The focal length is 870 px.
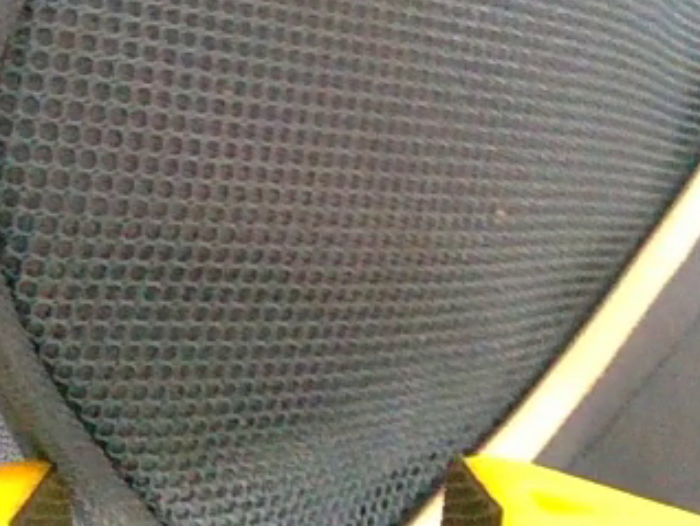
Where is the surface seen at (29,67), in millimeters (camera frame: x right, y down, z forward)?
(-32, -19, 81)

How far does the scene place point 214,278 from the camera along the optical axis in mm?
97

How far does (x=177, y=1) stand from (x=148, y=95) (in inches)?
0.43

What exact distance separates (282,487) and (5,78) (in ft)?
0.192

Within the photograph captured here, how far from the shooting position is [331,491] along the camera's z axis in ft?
0.369

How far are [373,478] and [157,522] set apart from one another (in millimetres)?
31

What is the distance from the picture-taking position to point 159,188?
9.1 centimetres

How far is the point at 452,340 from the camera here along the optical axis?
121 mm

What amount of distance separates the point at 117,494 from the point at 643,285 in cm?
9.0

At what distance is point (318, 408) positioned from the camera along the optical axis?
4.31 inches

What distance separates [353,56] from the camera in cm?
10.5

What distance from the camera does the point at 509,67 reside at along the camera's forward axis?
12.1 cm

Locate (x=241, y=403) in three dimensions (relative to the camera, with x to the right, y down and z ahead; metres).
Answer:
(-0.013, 0.016, 0.103)

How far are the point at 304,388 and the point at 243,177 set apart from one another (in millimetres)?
28

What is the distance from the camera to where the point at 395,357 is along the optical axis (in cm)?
11.5

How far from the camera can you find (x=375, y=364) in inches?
4.46

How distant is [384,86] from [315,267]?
0.080 feet

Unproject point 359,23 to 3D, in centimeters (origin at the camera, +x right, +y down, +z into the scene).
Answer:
(0.1, -2.9, 10.5)
